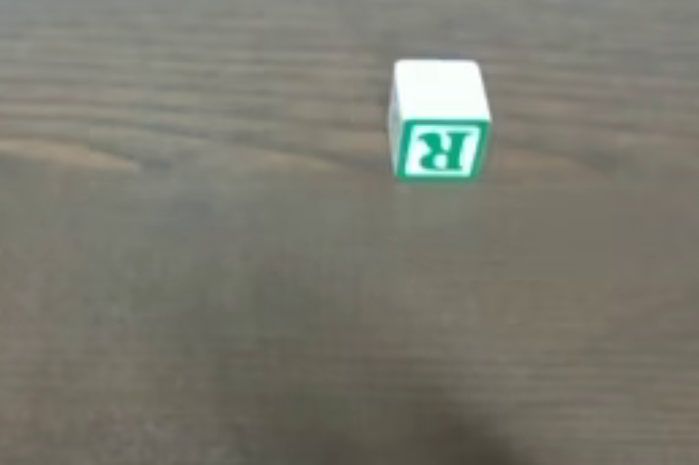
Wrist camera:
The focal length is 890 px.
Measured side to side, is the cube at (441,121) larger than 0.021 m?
Yes.

